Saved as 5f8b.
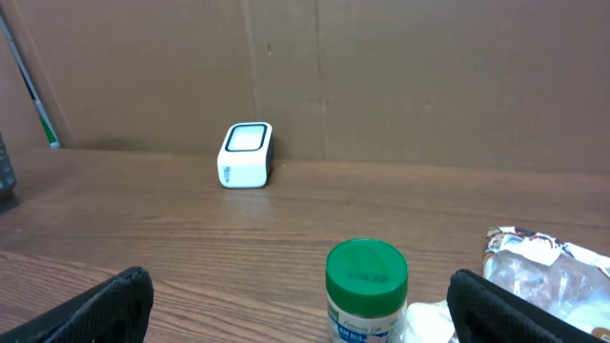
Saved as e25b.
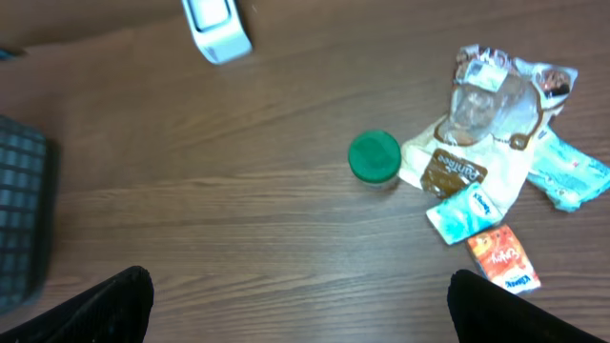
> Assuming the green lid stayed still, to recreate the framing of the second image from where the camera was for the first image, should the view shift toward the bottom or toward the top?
Toward the bottom.
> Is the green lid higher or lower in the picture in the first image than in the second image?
Lower.
